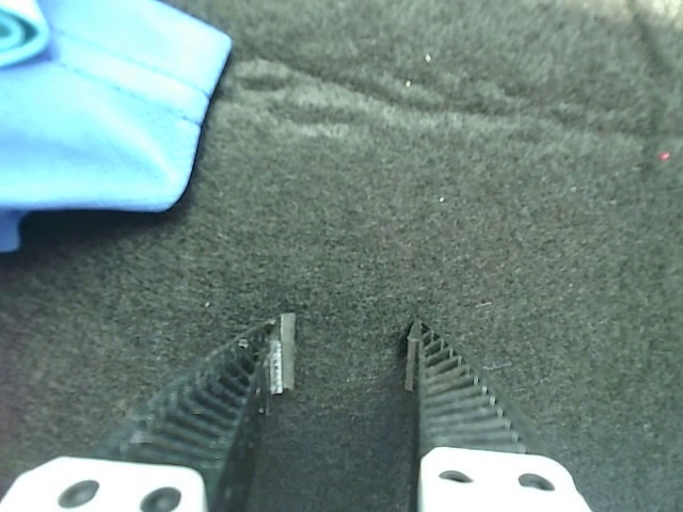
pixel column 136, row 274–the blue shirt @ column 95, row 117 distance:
1.6 inches
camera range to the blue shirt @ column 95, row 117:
4.7 inches
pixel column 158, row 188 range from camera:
5.0 inches
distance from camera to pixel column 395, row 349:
5.6 inches
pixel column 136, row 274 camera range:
5.2 inches
